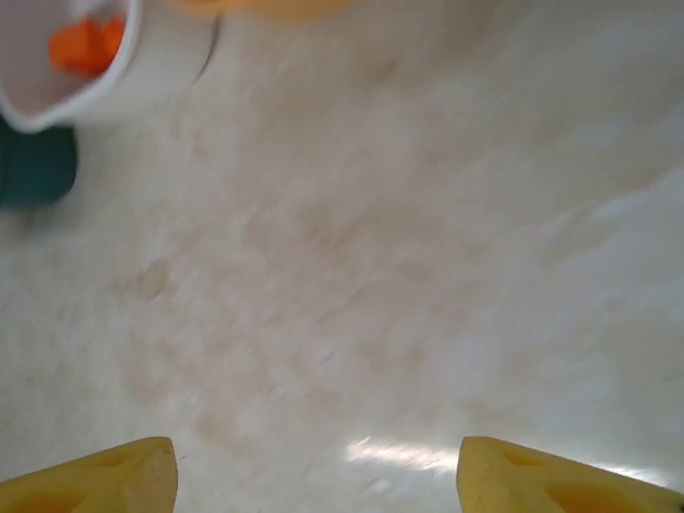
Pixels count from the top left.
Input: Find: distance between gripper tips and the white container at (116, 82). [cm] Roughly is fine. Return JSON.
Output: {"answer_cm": 23}
